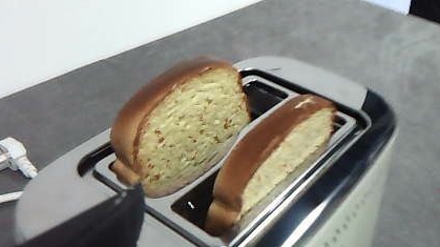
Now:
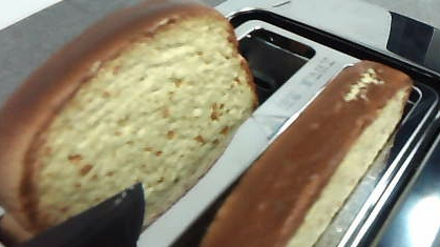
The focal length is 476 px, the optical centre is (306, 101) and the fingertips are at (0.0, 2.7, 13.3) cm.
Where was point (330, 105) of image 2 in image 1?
[287, 109]
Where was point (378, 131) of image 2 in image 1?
[313, 130]
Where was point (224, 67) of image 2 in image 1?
[234, 98]
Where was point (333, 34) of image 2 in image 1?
[300, 86]
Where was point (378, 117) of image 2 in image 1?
[311, 117]
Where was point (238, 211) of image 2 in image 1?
[241, 149]
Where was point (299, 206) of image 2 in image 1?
[269, 147]
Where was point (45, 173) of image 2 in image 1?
[144, 137]
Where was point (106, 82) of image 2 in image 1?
[177, 95]
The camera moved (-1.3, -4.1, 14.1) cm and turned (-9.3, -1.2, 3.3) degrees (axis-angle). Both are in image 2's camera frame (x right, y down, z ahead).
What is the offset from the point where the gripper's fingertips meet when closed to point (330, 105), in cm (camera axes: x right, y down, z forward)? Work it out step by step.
Match in image 1: (287, 109)
Lens distortion: small
Corrected for the turn = (287, 109) rotated by (9.3, 1.2, -3.3) degrees = (295, 32)
Parallax in y = 32 - 105 = -73 px
Pixels from centre = 32 - 101 = -69 px
Depth = (focal length · move down - pixels from centre · move ahead) / parallax = (476 · (-4.1) - (-69) · 14.1) / (-73) = (-1951.6 - (-972.9)) / (-73) = -978.7 / (-73) = 13.4 cm
Right of the camera = (x - centre x) · depth / focal length = (330 - 306) · 13.4 / 476 = 0.7 cm
Down from the camera = (y - centre y) · depth / focal length = (105 - 101) · 13.4 / 476 = 0.1 cm
Offset = (right, down, depth) - fingertips = (0.7, 0.1, 13.4) - (0.0, 2.7, 13.3) = (0.7, -2.6, 0.1) cm
Between the fingers? no
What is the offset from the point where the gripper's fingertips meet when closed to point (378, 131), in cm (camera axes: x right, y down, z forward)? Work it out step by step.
Match in image 1: (313, 130)
Lens distortion: small
Corrected for the turn = (313, 130) rotated by (9.3, 1.2, -3.3) degrees = (322, 52)
Parallax in y = 52 - 131 = -79 px
Pixels from centre = 52 - 101 = -49 px
Depth = (focal length · move down - pixels from centre · move ahead) / parallax = (476 · (-4.1) - (-49) · 14.1) / (-79) = (-1951.6 - (-690.9)) / (-79) = -1260.7 / (-79) = 16.0 cm
Right of the camera = (x - centre x) · depth / focal length = (378 - 306) · 16.0 / 476 = 2.4 cm
Down from the camera = (y - centre y) · depth / focal length = (131 - 101) · 16.0 / 476 = 1.0 cm
Offset = (right, down, depth) - fingertips = (2.4, 1.0, 16.0) - (0.0, 2.7, 13.3) = (2.4, -1.7, 2.7) cm
Between the fingers? no
